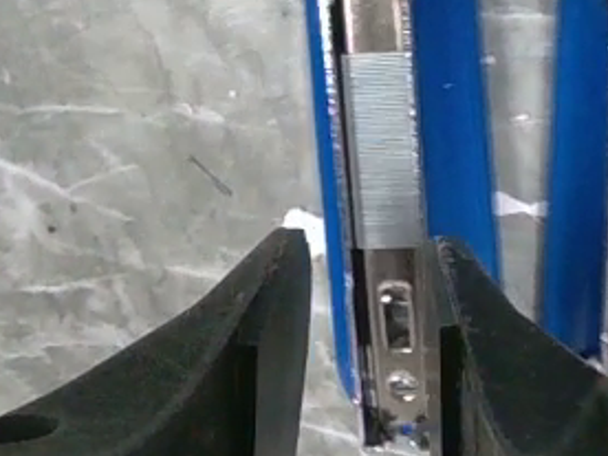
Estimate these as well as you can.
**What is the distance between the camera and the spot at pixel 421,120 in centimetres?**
18.1

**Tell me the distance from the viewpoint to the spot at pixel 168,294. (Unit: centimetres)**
22.4

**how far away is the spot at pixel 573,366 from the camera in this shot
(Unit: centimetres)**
9.0

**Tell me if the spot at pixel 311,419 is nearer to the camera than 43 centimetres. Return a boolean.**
true

